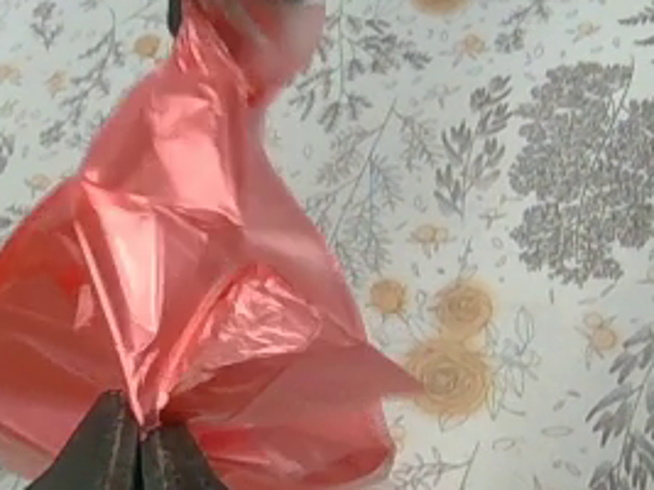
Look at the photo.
[request] How much distance separates the camera from the surface at (x=69, y=229)?
[reply] ~16.3cm.
[request] How much distance separates the camera from the surface at (x=454, y=346)?
[reply] ~50.1cm.
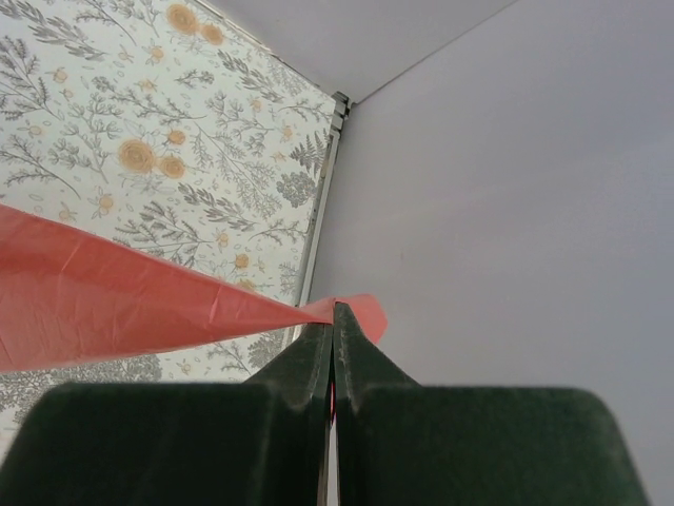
[request] How much distance separates the camera from the surface at (x=241, y=263)?
[reply] ~54.1cm.
[request] How much distance separates the camera from the surface at (x=438, y=23)?
[reply] ~53.8cm.
